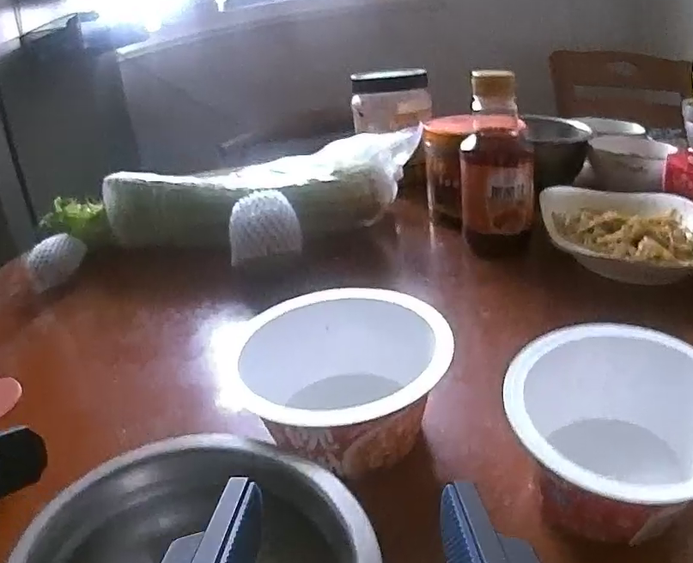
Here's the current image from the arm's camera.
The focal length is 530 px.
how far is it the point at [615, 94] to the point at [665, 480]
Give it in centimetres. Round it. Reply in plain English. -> As the crow flies, the point at [615, 94] to the point at [665, 480] is 123 centimeters.
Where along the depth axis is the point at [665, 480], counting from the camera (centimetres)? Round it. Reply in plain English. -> The point at [665, 480] lies at roughly 20 centimeters from the camera.
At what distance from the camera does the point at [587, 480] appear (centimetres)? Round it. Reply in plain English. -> The estimated depth of the point at [587, 480] from the camera is 16 centimeters.
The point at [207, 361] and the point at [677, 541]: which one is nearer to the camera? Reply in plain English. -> Comparing the point at [207, 361] and the point at [677, 541], the smaller distance from the camera belongs to the point at [677, 541].
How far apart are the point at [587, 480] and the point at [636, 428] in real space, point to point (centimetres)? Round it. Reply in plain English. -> The straight-line distance between the point at [587, 480] and the point at [636, 428] is 10 centimeters.
